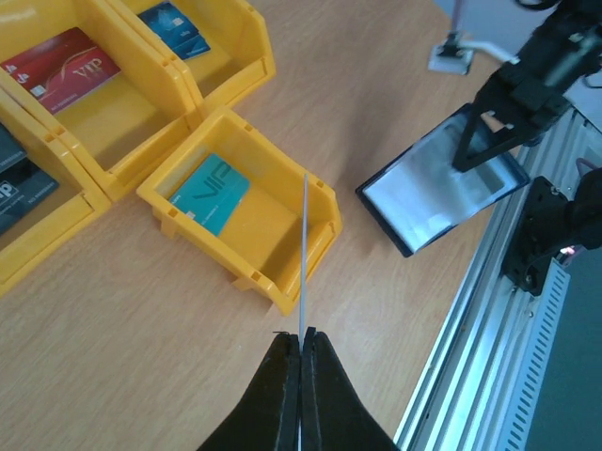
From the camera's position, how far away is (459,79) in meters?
0.606

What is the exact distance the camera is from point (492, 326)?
491 millimetres

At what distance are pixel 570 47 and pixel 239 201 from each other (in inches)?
13.10

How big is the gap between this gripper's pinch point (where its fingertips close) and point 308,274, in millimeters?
290

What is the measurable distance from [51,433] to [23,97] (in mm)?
274

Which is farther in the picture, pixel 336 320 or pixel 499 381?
pixel 499 381

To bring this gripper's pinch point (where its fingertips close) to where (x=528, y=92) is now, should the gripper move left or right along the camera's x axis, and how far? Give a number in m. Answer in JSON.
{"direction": "right", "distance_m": 0.199}

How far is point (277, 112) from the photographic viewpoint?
0.463 meters

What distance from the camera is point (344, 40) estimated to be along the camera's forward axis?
53.6 centimetres

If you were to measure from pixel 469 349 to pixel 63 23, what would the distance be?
592 mm

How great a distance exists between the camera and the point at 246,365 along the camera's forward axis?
36.9 cm

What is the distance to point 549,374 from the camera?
501 millimetres

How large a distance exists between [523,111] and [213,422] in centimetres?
40.4

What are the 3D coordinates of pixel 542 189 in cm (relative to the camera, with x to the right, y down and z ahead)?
(39.3, -5.4, 58.7)

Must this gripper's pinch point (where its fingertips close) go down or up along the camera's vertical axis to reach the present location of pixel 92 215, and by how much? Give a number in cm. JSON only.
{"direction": "up", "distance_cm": 4.0}

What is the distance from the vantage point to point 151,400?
332 mm

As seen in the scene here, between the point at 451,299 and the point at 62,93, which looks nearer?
the point at 62,93

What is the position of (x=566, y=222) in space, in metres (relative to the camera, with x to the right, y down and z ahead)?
(0.364, -0.001, 0.494)

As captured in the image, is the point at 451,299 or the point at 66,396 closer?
the point at 66,396

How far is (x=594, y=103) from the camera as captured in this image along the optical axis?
0.680m

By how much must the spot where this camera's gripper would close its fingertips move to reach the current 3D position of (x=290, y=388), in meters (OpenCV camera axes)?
(-0.002, -0.003, -0.026)

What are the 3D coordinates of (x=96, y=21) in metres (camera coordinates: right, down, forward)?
(-0.195, -0.195, 0.352)

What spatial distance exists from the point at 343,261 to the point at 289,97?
8.73 inches

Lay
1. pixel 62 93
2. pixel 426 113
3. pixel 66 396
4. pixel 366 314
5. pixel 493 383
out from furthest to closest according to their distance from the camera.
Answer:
pixel 426 113
pixel 493 383
pixel 366 314
pixel 62 93
pixel 66 396

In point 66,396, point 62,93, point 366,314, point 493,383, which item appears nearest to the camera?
point 66,396

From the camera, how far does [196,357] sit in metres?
0.355

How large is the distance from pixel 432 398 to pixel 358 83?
0.425 m
